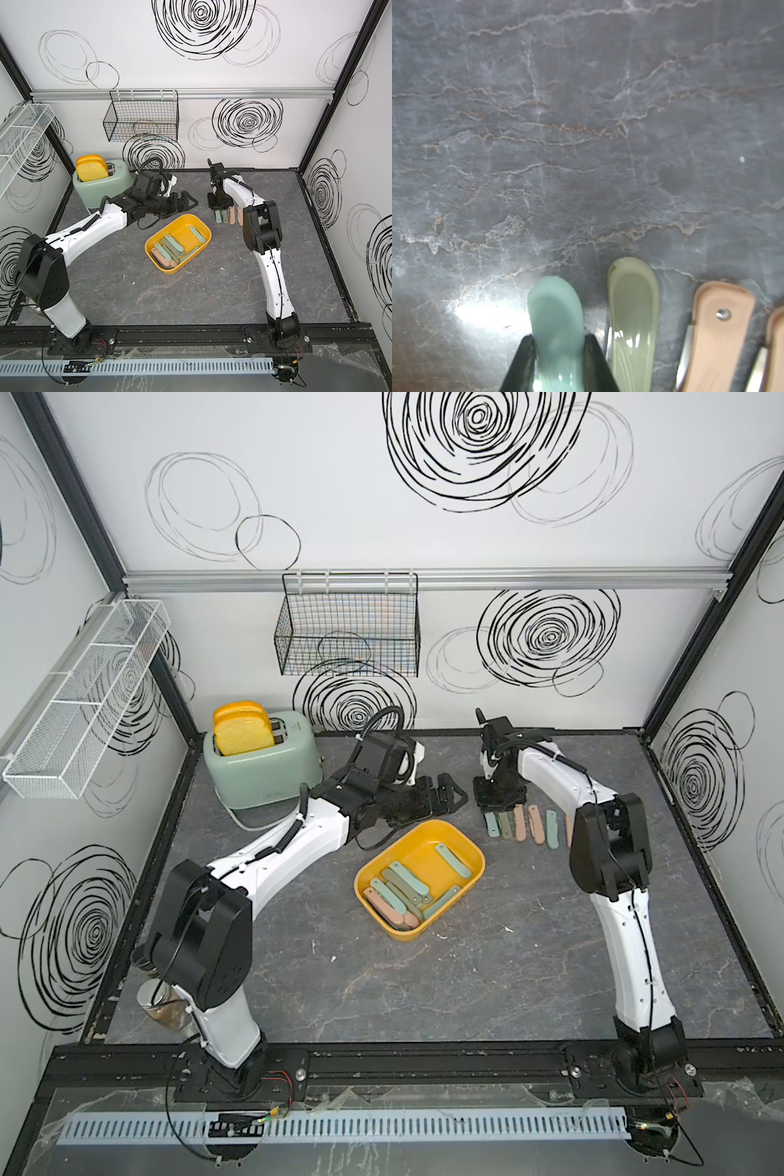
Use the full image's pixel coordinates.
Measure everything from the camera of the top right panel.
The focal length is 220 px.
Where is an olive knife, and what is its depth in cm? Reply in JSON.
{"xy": [633, 305], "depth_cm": 9.9}
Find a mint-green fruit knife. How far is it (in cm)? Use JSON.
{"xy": [555, 316], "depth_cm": 8.9}
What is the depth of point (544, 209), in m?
0.106
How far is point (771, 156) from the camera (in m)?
0.094
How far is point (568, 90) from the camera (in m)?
0.097
